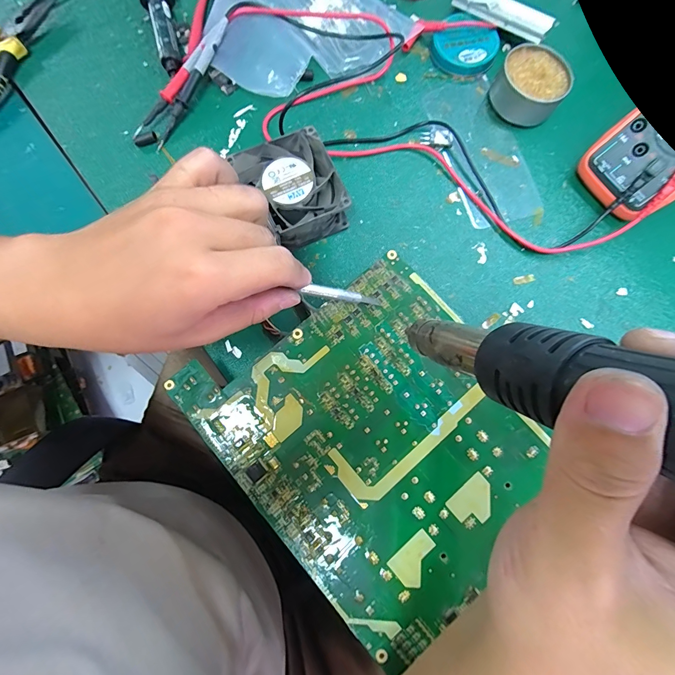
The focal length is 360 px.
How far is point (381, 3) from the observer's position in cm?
36.7

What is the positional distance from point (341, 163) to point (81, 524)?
14.32 inches

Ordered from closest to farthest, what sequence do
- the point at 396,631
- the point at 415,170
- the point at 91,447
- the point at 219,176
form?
1. the point at 219,176
2. the point at 396,631
3. the point at 415,170
4. the point at 91,447

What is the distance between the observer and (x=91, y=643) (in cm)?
20.6

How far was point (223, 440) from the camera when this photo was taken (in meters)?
0.251

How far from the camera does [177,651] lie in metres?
0.250

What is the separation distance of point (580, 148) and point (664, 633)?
380mm

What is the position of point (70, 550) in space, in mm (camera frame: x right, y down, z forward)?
(-182, 145, 244)

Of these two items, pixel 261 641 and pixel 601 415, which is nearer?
pixel 601 415

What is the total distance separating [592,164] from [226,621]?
0.498 metres

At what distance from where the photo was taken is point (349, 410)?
255 mm

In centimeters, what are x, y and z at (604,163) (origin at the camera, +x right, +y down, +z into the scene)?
(23.0, -15.0, 30.8)

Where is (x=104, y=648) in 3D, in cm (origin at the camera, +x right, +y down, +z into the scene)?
(-13.6, 18.1, 20.9)

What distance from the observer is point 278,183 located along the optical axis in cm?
28.7

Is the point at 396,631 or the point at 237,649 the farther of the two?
the point at 237,649

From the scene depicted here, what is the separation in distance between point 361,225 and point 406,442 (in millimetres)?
191

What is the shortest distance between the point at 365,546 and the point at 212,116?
390mm

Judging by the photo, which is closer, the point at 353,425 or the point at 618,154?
the point at 353,425

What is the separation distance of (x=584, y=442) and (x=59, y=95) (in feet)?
1.613

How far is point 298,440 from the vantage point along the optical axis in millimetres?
251

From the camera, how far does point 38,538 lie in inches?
9.11

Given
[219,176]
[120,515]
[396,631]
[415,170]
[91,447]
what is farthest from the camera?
[91,447]

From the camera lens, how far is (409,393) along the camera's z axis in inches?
10.12
